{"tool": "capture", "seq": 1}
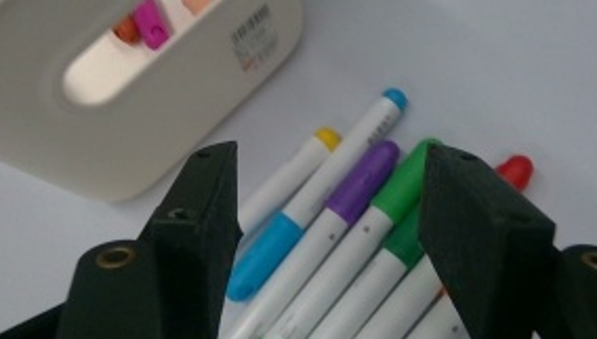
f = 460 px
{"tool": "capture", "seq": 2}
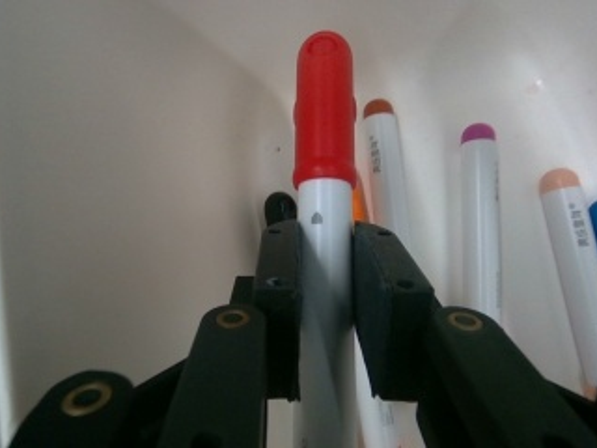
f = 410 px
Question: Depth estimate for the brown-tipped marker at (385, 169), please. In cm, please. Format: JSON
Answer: {"estimate_cm": 19.4}

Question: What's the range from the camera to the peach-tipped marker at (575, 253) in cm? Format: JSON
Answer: {"estimate_cm": 16.5}

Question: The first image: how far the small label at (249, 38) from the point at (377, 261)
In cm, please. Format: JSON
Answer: {"estimate_cm": 12.3}

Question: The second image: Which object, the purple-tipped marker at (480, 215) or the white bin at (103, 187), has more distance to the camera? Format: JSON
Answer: {"estimate": "purple-tipped marker"}

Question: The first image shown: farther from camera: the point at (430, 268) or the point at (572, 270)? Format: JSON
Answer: {"estimate": "point at (430, 268)"}

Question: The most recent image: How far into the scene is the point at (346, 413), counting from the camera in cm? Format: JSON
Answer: {"estimate_cm": 8.8}

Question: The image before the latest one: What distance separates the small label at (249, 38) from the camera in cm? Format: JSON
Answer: {"estimate_cm": 22.2}

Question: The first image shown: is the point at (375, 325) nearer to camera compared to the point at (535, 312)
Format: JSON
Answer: {"estimate": false}

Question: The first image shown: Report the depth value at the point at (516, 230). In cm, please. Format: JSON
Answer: {"estimate_cm": 6.9}

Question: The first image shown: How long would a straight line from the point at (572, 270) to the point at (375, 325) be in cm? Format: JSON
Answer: {"estimate_cm": 15.2}

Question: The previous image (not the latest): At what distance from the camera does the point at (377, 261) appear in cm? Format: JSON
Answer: {"estimate_cm": 21.6}

